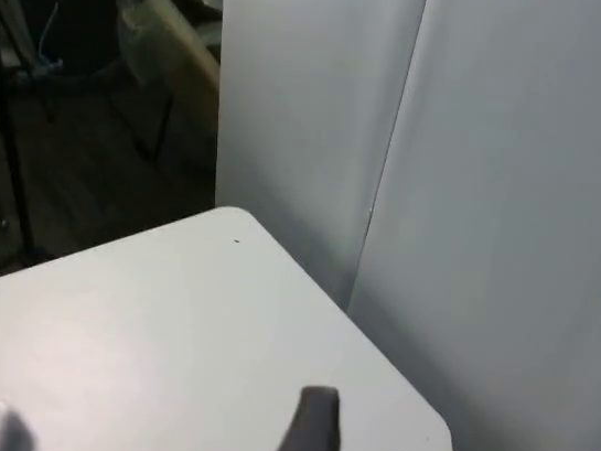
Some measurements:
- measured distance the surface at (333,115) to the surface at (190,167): 166 cm
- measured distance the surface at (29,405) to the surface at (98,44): 256 cm
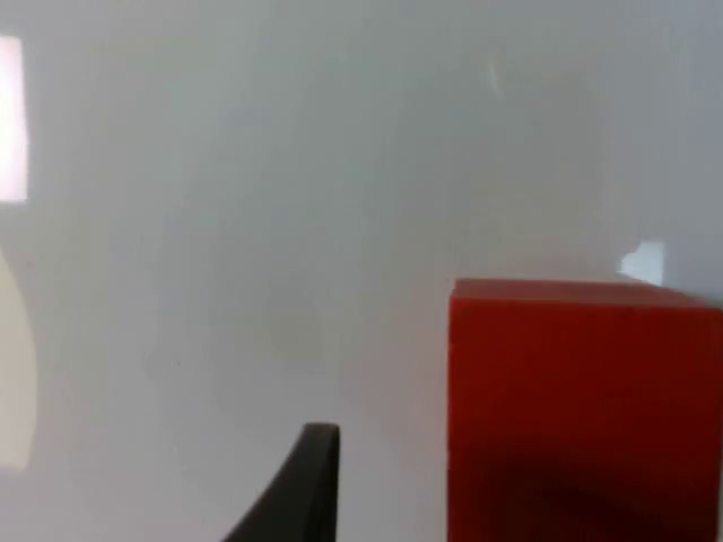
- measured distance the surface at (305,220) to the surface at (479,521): 10 cm
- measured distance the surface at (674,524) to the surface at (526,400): 3 cm
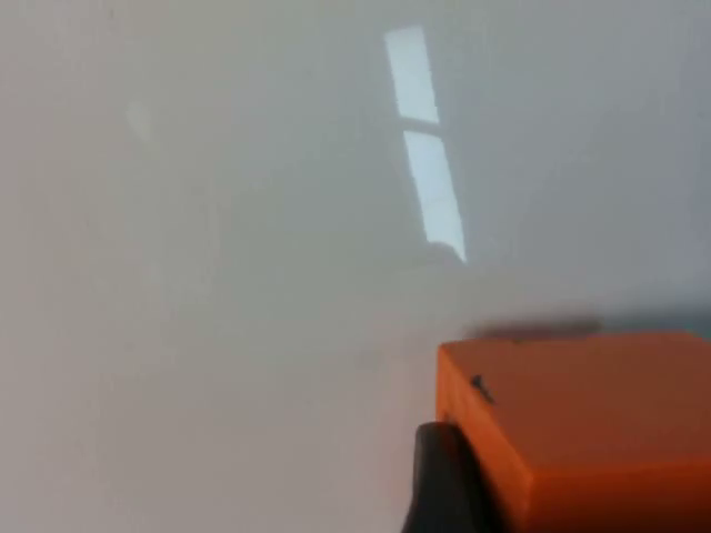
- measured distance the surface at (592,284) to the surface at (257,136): 9 cm
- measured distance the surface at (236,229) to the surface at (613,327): 9 cm
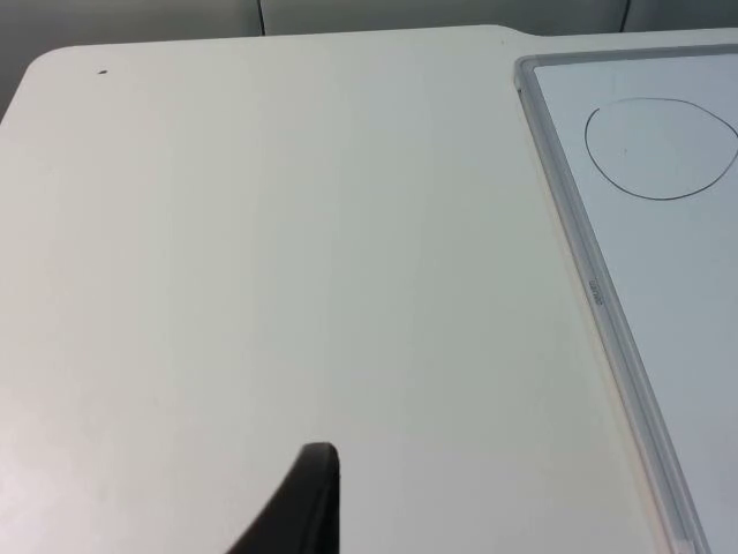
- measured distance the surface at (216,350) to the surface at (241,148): 22 cm
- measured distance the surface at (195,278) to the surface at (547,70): 39 cm
